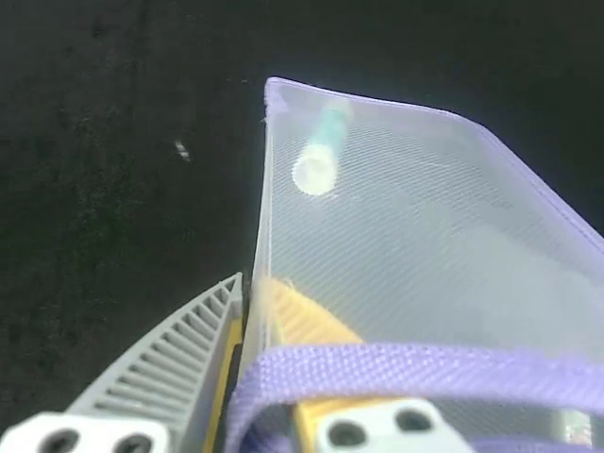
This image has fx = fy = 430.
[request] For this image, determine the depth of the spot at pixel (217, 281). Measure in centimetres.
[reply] 24.7 centimetres.
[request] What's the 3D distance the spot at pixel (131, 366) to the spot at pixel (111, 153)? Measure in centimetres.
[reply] 18.6 centimetres.
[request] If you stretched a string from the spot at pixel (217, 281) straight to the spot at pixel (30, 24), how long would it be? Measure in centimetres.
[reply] 18.8 centimetres.
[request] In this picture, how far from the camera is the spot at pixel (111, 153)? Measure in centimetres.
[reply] 25.0 centimetres.
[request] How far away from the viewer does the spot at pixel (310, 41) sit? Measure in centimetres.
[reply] 26.3 centimetres.
